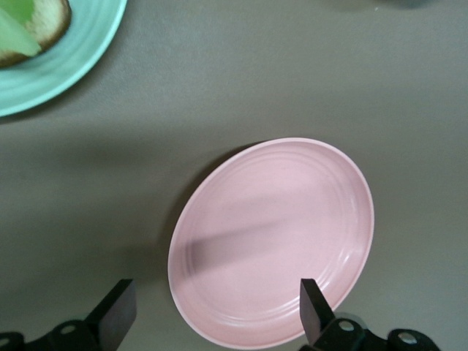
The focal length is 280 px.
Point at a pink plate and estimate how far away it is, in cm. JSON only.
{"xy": [281, 215], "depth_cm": 26.2}
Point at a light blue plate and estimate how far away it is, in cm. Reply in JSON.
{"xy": [30, 83], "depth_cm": 16.5}
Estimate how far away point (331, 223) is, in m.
0.28
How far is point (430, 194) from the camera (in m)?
0.33
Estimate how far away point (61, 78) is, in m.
0.16
